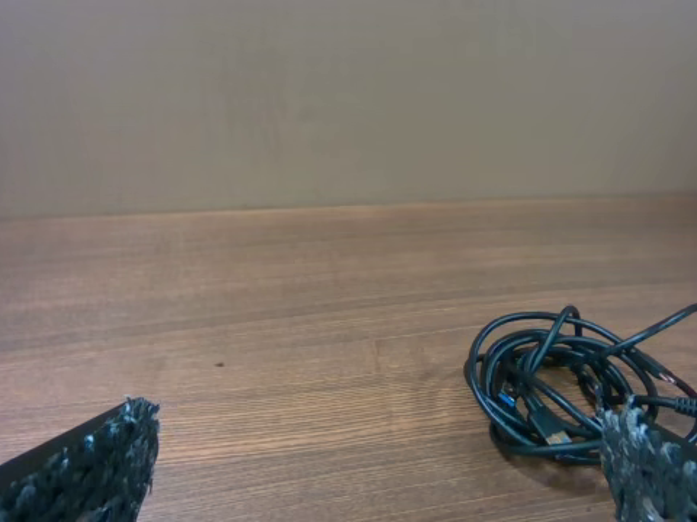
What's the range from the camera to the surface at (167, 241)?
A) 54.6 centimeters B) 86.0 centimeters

A)

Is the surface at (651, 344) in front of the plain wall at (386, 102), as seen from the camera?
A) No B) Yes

B)

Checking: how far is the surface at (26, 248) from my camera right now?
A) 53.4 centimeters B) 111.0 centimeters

A)

